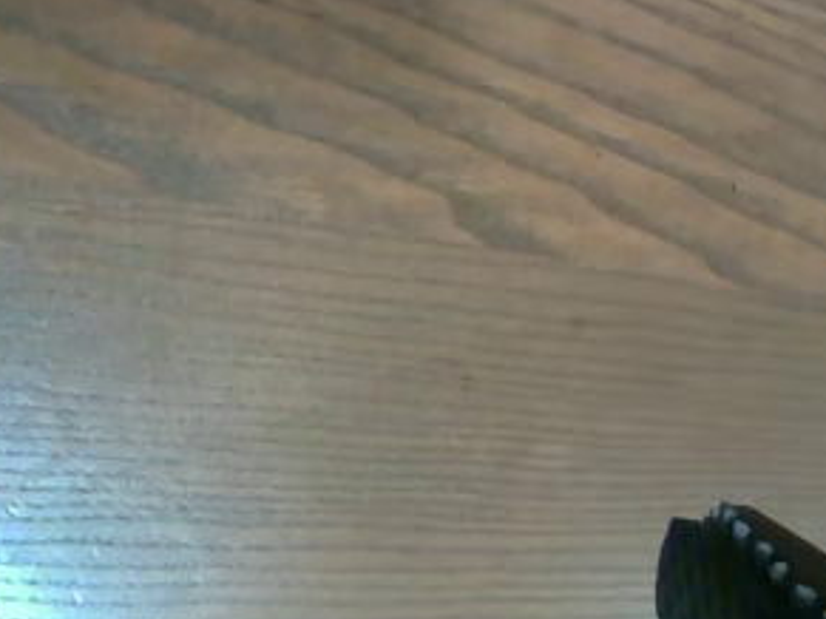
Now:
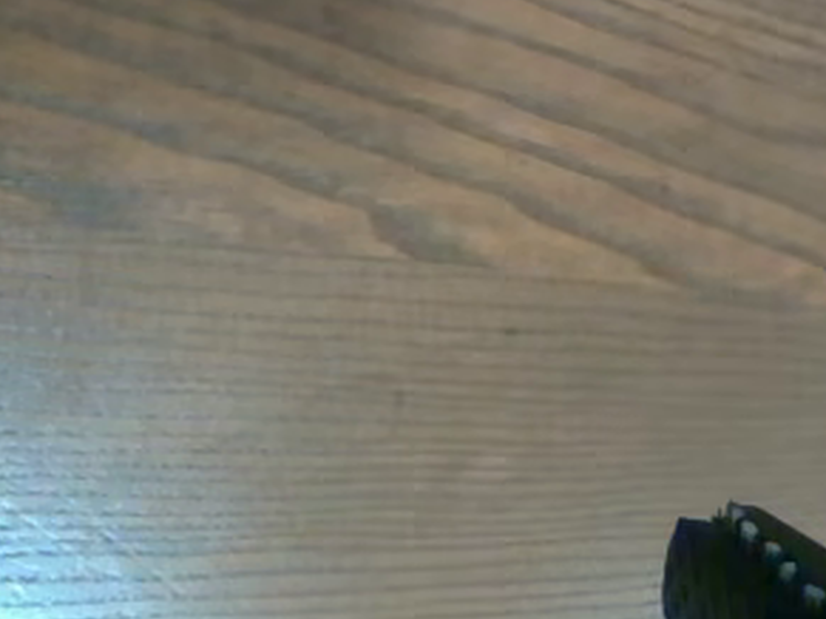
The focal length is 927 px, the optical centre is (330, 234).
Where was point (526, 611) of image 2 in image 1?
[575, 599]
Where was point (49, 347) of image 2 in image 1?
[137, 316]
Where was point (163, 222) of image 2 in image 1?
[251, 198]
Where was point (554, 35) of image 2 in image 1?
[637, 30]
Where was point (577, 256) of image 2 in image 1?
[645, 252]
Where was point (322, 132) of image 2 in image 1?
[408, 115]
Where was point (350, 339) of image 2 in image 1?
[424, 322]
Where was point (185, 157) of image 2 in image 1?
[277, 134]
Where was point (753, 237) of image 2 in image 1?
[815, 241]
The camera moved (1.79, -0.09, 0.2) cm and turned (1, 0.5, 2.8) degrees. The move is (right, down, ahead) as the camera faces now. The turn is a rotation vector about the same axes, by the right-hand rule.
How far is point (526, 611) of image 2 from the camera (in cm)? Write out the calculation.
In image 1: (575, 599)
Lens distortion: small
Without the rotation = (575, 599) rotated by (-1, -0.5, -2.8) degrees = (586, 605)
Disparity in x = 586 - 526 = 60 px
Pixels from centre = 586 - 330 = 256 px
Depth = (focal length * move right - pixels from centre * move ahead) / disparity = (927 * 1.79 - 256 * 0.2) / 60 = (1659.33 - 51.2) / 60 = 1608.13 / 60 = 26.8 cm
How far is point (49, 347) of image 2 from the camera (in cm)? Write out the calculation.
In image 1: (137, 316)
Lens distortion: small
Without the rotation = (137, 316) rotated by (-1, -0.5, -2.8) degrees = (133, 342)
Disparity in x = 133 - 49 = 84 px
Pixels from centre = 133 - 330 = -197 px
Depth = (focal length * move right - pixels from centre * move ahead) / disparity = (927 * 1.79 - (-197) * 0.2) / 84 = (1659.33 - (-39.4)) / 84 = 1698.73 / 84 = 20.2 cm
